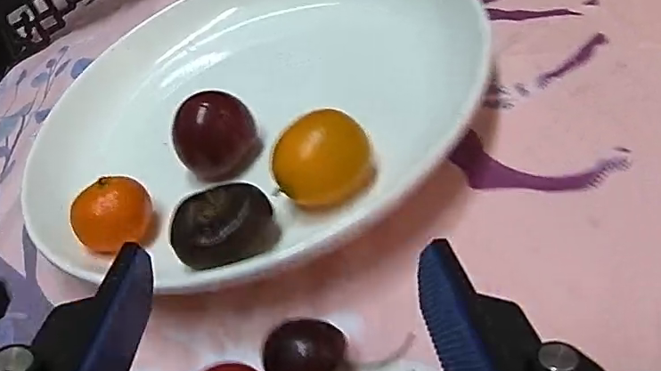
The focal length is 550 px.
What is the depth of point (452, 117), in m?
0.20
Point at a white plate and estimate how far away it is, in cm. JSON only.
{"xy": [341, 12], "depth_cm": 33.4}
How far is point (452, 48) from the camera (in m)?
0.26
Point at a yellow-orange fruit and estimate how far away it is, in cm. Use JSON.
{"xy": [322, 155], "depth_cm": 20.7}
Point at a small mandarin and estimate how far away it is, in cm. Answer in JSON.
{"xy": [110, 213], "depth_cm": 22.8}
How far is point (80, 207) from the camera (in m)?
0.23
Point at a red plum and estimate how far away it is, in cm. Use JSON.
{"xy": [214, 133], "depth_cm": 24.7}
